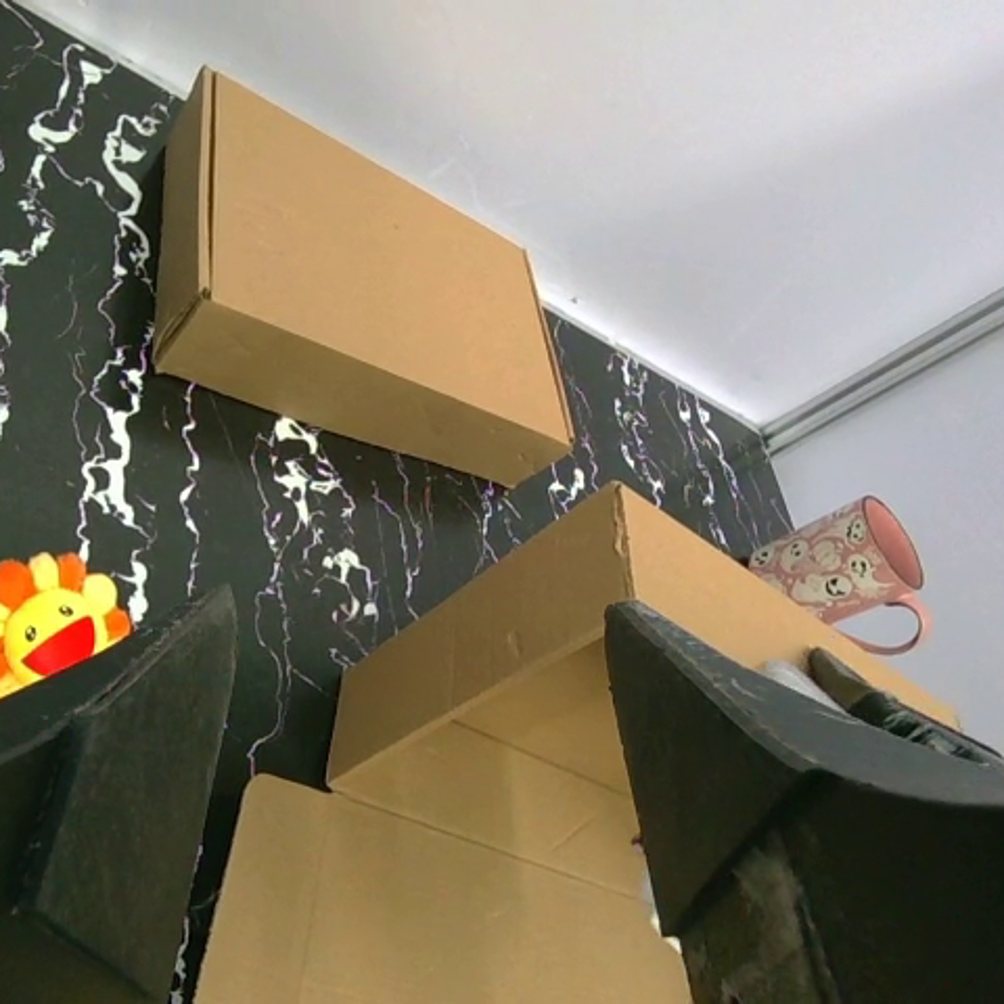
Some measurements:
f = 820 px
- If the pink mug at (848, 563) were picked up and set down at the flower toy at (49, 615), which way would it have moved across the image: left or right?
= left
- To bring the pink mug at (848, 563) over to the box at (333, 298), does the robot need to move it down or up in the image?
= up
- Consider the box at (333, 298). Is the pink mug at (848, 563) to its right or its left in the image?
= right
- Which direction on screen, down or up, brings the flower toy at (49, 615) to the box at (333, 298)?
= up
